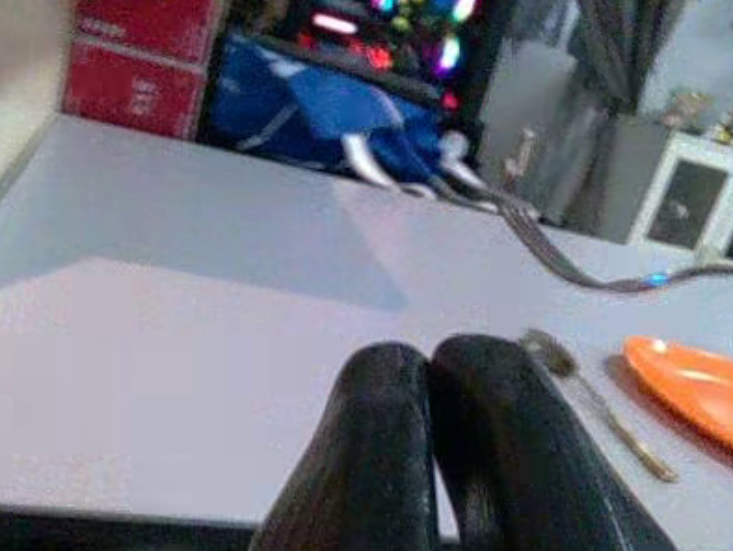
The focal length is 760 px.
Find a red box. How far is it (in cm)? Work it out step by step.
Pixel: (144, 92)
Edge pixels: (67, 73), (200, 104)
Span in pixels = sqrt((200 - 67)^2 + (104 - 73)^2) = 137 px
Real span ≈ 15.2 cm
Depth = focal length * real span / span in pixels = 760 * 15.2 / 137 = 84.3 cm
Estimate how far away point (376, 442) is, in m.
0.07
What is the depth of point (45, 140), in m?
0.77
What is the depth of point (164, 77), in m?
0.90
